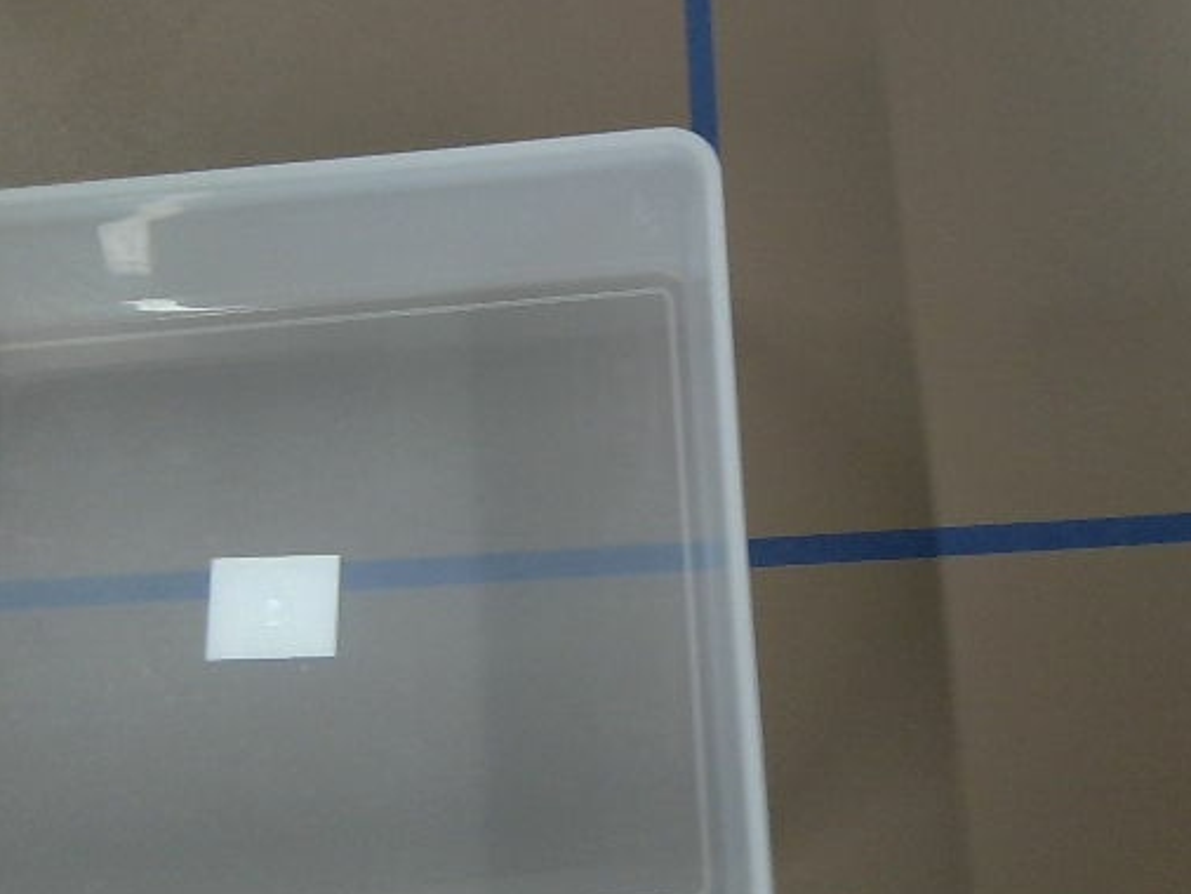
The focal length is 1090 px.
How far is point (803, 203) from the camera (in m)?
0.406
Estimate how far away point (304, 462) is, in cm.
39.2
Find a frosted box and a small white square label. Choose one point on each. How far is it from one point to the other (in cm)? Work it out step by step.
Frosted box: at (335, 612), depth ≈ 38.2 cm
Small white square label: at (274, 605), depth ≈ 38.4 cm
Difference across the image ≈ 2.2 cm
Depth difference = 38.4 − 38.2 = 0.2 cm
Straight-line distance = √(difference across the image² + depth difference²) = √(2.2² + 0.2²) = 2.2 cm
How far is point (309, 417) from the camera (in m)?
0.395
